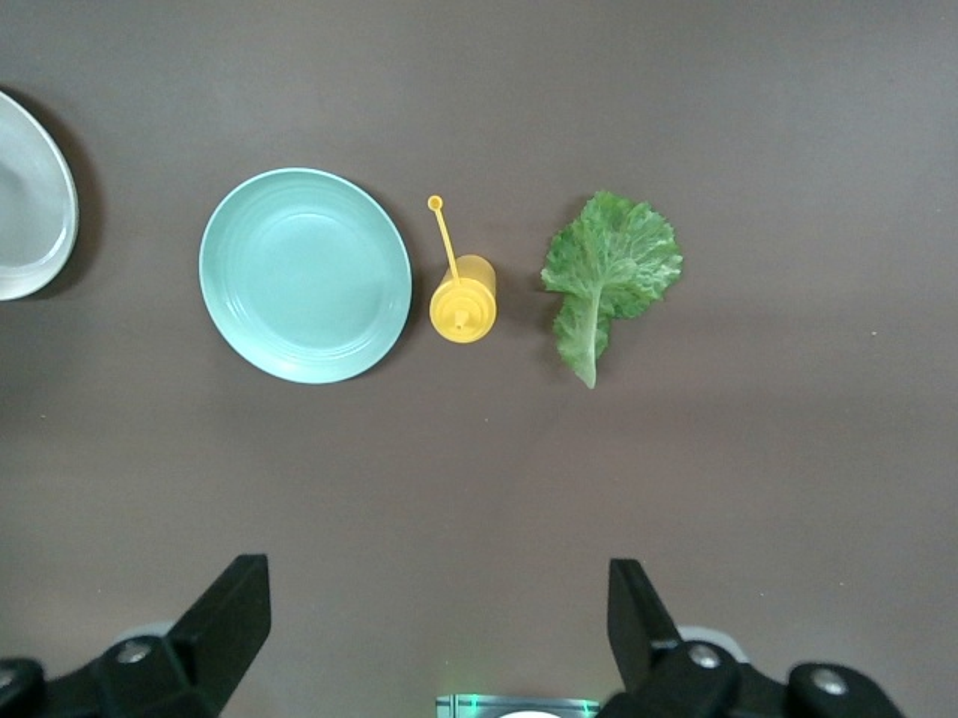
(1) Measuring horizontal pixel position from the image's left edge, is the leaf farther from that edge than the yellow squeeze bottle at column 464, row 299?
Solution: Yes
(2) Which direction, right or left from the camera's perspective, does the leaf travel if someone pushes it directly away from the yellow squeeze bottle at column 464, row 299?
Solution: Right
